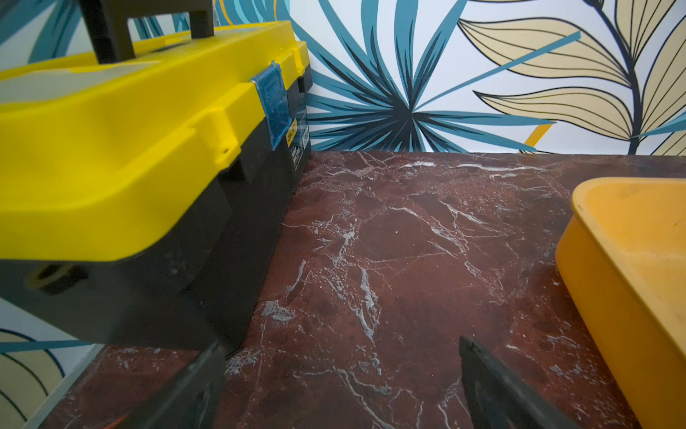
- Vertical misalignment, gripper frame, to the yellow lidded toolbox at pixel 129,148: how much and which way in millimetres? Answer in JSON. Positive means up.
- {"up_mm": 65}
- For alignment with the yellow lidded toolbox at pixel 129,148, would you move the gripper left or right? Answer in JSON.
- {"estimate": "left"}
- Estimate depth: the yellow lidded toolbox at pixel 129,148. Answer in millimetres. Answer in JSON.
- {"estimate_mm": 101}
